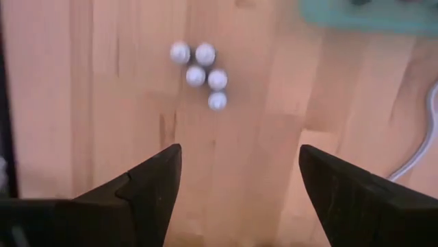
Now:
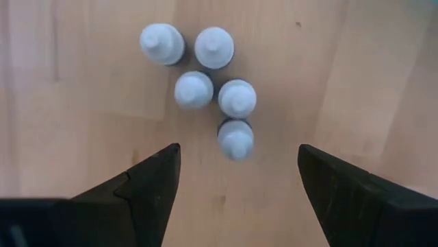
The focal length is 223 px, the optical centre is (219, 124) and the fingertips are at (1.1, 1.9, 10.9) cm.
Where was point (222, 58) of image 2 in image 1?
[209, 60]
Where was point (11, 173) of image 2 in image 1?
[89, 130]
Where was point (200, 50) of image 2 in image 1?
[198, 56]
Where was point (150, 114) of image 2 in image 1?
[170, 91]
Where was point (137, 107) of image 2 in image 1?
[163, 87]
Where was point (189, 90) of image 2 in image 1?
[193, 77]
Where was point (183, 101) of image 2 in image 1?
[189, 83]
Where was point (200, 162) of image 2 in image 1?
[199, 118]
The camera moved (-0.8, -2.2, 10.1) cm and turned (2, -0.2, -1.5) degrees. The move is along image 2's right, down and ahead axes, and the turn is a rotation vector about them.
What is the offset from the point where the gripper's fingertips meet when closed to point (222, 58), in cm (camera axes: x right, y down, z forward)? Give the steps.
Match in image 1: (209, 60)
Lens distortion: small
Without the rotation = (209, 60) rotated by (-2, 0.2, 1.5) degrees = (211, 68)
Disparity in x = 211 - 222 = -11 px
Pixels from centre = 211 - 219 = -8 px
Depth = (focal length × move right - pixels from centre × move ahead) / disparity = (223 × (-0.8) - (-8) × 10.1) / (-11) = (-178.4 - (-80.8)) / (-11) = -97.6 / (-11) = 8.9 cm
Right of the camera = (x - centre x) × depth / focal length = (222 - 219) × 8.9 / 223 = 0.1 cm
Down from the camera = (y - centre y) × depth / focal length = (58 - 124) × 8.9 / 223 = -2.6 cm
From the fingertips = (right, down, depth) - fingertips = (0.1, -2.6, 8.9) - (1.1, 1.9, 10.9) = (-1.0, -4.5, -2.0) cm
Between the fingers? no
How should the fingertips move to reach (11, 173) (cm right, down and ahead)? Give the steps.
Match in image 1: (89, 130)
Lens distortion: small
Without the rotation = (89, 130) rotated by (-2, 0.2, 1.5) degrees = (90, 134)
Disparity in x = 90 - 11 = 79 px
Pixels from centre = 90 - 219 = -129 px
Depth = (focal length × move right - pixels from centre × move ahead) / disparity = (223 × (-0.8) - (-129) × 10.1) / 79 = (-178.4 - (-1302.9)) / 79 = 1124.5 / 79 = 14.2 cm
Right of the camera ≈ -13.4 cm
Down from the camera ≈ 3.2 cm
From the fingertips = (right, down, depth) - fingertips = (-13.4, 3.2, 14.2) - (1.1, 1.9, 10.9) = (-14.5, 1.3, 3.3) cm
Between the fingers? no
